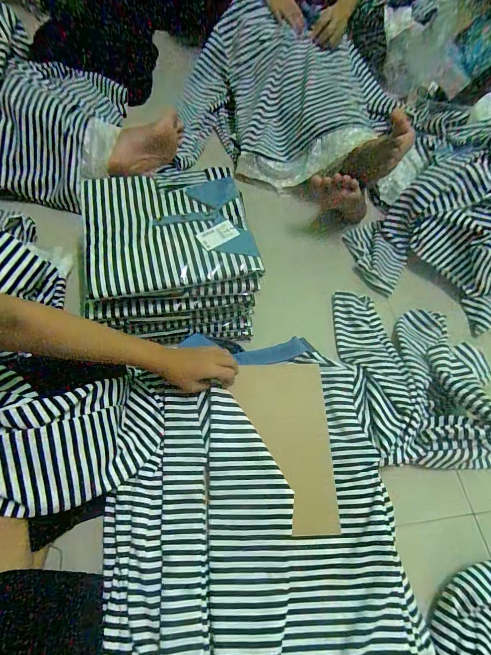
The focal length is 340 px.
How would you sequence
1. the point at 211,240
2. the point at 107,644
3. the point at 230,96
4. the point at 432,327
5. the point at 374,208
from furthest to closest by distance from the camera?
1. the point at 230,96
2. the point at 374,208
3. the point at 432,327
4. the point at 211,240
5. the point at 107,644

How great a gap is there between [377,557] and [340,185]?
0.688m

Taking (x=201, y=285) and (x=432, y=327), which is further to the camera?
(x=432, y=327)

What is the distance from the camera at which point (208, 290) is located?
561 mm

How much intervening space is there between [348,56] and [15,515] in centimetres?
124.2

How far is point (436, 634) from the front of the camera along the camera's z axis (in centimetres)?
40.7

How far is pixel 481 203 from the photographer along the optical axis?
29.56 inches

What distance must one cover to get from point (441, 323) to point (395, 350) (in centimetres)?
14.2

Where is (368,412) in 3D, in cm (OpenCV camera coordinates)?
(20.3, 14.8, 55.2)

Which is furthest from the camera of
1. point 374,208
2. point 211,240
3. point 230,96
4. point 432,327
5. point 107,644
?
point 230,96

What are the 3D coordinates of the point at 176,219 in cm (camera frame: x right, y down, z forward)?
(-11.7, -17.1, 59.3)

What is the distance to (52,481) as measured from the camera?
40.2cm

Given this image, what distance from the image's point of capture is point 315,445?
0.526 meters

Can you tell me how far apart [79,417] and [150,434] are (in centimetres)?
11.0

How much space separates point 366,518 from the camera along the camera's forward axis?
1.517 feet

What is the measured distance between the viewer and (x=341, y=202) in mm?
788

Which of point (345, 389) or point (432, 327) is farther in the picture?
point (432, 327)

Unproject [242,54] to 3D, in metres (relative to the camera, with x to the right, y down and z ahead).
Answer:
(-0.014, -0.708, 1.031)

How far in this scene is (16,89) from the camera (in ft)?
2.368

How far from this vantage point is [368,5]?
114.5 cm

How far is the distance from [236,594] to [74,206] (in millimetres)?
823

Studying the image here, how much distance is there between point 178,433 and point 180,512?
0.115 m
